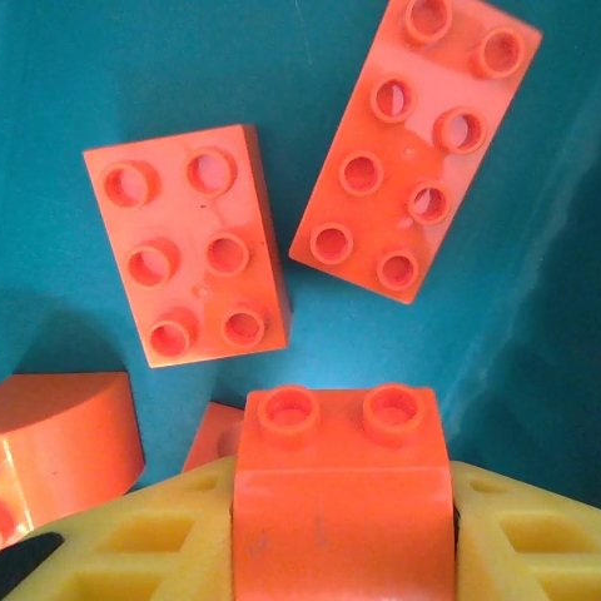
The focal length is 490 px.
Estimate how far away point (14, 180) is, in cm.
11.4
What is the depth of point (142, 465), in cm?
13.9
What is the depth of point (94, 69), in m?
0.107
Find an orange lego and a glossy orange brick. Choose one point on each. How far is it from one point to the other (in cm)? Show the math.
Orange lego: at (448, 61), depth ≈ 9.9 cm
Glossy orange brick: at (342, 491), depth ≈ 6.9 cm
Difference in the image plane ≈ 7.8 cm
Depth difference = 9.9 - 6.9 = 3.0 cm
Straight-line distance = sqrt(difference in the image plane^2 + depth difference^2) = sqrt(7.8^2 + 3.0^2) = 8.4 cm
